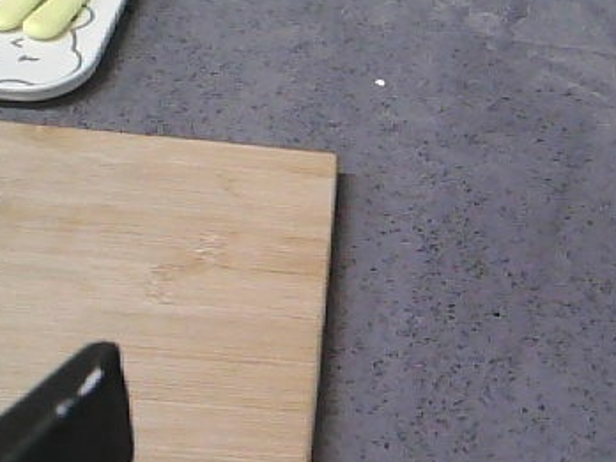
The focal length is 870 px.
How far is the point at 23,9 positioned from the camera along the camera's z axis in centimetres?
53.7

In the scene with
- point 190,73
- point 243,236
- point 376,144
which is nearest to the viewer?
point 243,236

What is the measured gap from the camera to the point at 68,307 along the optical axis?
1.198 ft

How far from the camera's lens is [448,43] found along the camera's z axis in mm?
558

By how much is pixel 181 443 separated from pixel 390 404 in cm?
8.5

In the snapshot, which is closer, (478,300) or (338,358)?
(338,358)

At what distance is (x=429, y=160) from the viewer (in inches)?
18.50

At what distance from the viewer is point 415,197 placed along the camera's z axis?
447 millimetres

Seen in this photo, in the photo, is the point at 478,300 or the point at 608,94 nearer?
the point at 478,300

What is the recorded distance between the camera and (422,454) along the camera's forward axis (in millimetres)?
342

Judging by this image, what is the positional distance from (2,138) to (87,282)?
107mm

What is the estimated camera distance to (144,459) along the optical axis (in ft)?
1.046

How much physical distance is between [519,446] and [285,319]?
0.105m

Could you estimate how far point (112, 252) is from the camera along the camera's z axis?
0.387m

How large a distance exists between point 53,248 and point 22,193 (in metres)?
0.040

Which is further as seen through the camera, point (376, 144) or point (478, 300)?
point (376, 144)

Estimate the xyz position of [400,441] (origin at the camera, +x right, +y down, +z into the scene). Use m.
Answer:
(0.036, 0.081, 0.345)

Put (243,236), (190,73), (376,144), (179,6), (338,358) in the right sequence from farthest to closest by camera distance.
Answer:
(179,6) → (190,73) → (376,144) → (243,236) → (338,358)

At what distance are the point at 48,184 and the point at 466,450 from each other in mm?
222

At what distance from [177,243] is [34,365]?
79mm

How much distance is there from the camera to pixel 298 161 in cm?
43.6

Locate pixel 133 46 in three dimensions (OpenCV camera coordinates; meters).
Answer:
(-0.106, -0.112, 0.533)

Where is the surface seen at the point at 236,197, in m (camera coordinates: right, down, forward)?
(-0.034, -0.016, 0.415)
